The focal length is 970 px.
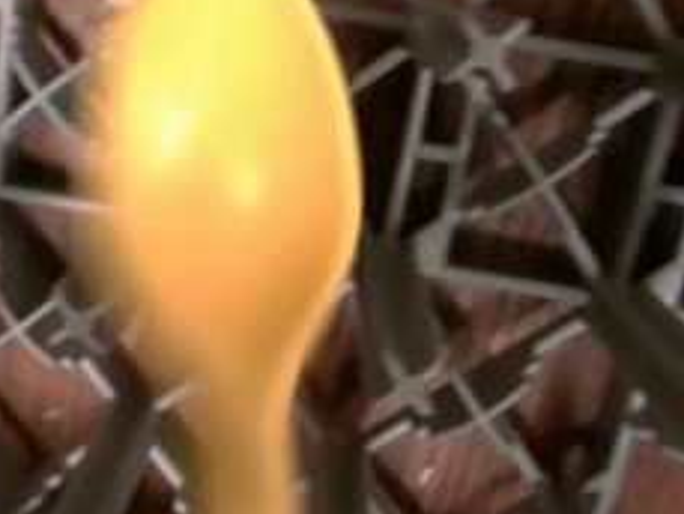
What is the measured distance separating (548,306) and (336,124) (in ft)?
0.256

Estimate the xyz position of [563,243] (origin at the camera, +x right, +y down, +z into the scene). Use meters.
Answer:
(0.049, -0.003, 0.229)

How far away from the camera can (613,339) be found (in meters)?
0.225

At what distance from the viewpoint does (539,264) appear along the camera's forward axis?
0.230 m

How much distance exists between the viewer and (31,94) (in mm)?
213

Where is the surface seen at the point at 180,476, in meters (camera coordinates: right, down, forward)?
(-0.037, 0.051, 0.219)

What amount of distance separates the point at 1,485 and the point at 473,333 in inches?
4.79

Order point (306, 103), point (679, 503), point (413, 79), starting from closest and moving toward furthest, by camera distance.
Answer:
1. point (306, 103)
2. point (413, 79)
3. point (679, 503)

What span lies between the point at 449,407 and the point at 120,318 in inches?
3.21

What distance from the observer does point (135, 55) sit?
0.618 feet

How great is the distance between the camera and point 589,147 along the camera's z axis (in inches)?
8.75

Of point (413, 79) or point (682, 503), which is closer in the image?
point (413, 79)

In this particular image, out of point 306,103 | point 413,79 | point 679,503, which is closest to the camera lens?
point 306,103

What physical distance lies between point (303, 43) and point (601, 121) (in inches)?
2.90

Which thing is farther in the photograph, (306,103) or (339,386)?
(339,386)

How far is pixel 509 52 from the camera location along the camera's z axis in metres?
0.218

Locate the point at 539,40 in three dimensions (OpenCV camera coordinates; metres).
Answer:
(0.041, -0.046, 0.218)

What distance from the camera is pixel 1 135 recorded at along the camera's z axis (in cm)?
21.5

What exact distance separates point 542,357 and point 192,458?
3.32 inches

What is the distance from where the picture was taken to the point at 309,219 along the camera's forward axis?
18.6 cm

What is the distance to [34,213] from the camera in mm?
223

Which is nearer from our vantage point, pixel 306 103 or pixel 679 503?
pixel 306 103

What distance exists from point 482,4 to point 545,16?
0.045ft
